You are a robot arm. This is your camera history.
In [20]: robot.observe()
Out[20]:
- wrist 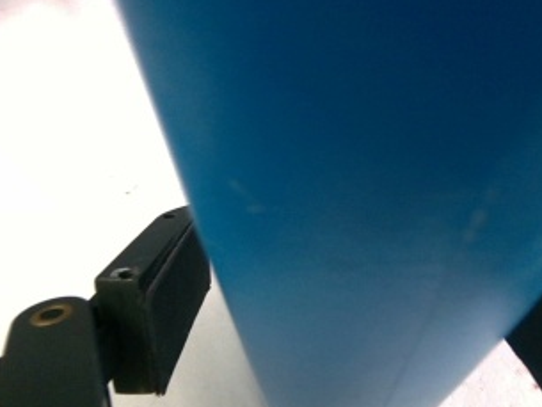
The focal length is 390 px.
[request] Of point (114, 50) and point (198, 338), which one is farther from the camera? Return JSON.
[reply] {"value": "point (114, 50)"}
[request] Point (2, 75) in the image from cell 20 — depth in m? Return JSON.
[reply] {"value_m": 0.253}
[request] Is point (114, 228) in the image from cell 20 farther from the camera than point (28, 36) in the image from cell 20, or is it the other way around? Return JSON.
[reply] {"value": "point (28, 36) in the image from cell 20"}
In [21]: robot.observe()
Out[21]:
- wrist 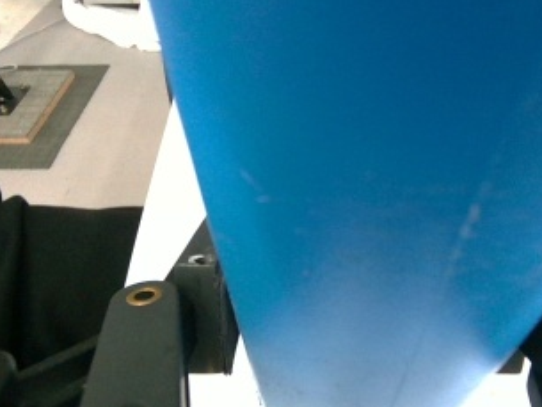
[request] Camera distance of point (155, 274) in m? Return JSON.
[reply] {"value_m": 0.223}
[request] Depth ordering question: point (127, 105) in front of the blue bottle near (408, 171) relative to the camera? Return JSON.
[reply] {"value": false}
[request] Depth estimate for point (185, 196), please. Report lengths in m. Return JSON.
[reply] {"value_m": 0.260}
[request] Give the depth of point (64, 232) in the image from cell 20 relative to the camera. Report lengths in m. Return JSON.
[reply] {"value_m": 0.179}
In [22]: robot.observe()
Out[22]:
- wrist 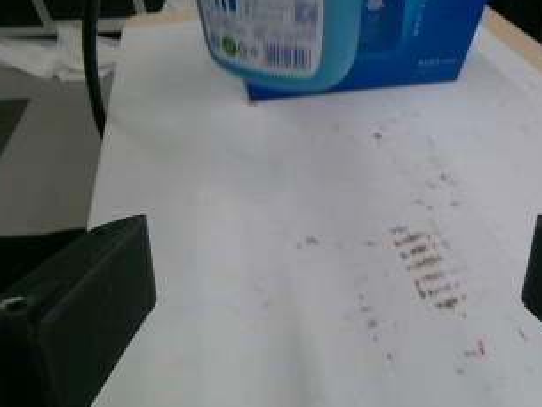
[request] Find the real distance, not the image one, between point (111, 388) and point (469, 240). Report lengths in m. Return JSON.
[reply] {"value_m": 0.256}
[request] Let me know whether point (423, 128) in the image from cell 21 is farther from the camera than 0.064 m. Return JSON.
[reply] {"value": false}
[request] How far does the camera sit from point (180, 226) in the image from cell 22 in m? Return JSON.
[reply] {"value_m": 0.297}
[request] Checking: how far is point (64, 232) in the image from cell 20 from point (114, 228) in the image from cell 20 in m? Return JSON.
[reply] {"value_m": 0.022}
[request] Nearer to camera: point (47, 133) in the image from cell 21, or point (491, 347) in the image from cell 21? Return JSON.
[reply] {"value": "point (491, 347) in the image from cell 21"}
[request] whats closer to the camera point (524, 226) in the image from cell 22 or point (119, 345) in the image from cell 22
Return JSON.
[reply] {"value": "point (119, 345) in the image from cell 22"}
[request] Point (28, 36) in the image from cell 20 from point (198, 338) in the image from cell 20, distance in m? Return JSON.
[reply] {"value_m": 0.255}
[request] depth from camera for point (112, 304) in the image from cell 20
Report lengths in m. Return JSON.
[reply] {"value_m": 0.068}
